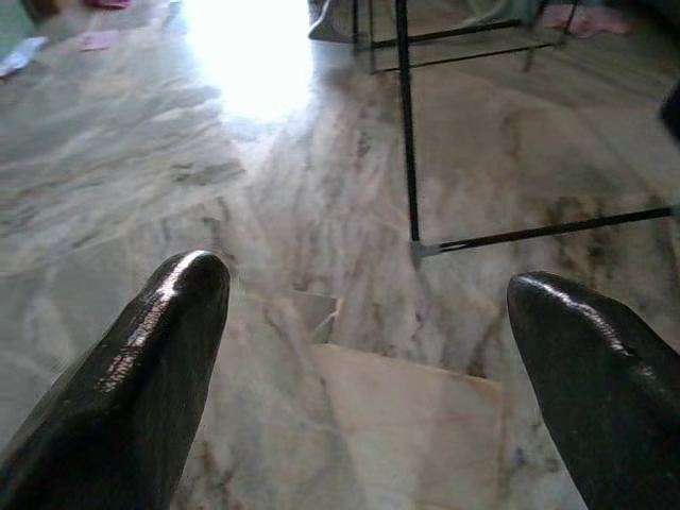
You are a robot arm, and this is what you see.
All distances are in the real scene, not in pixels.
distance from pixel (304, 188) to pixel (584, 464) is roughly 0.946 m
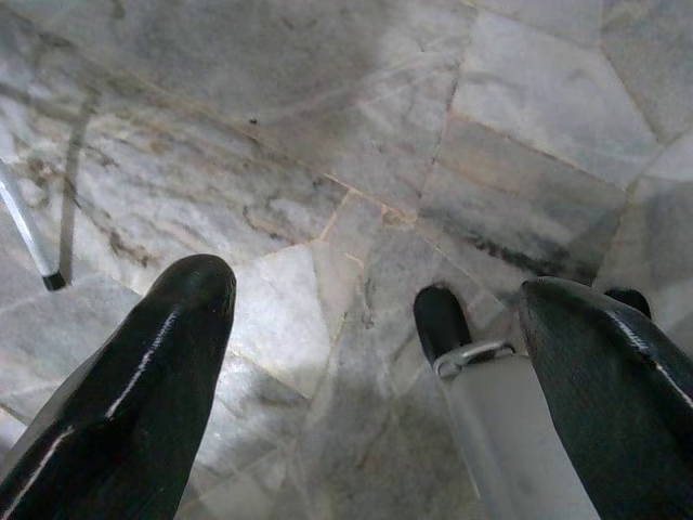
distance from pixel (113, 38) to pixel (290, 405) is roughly 0.652 m
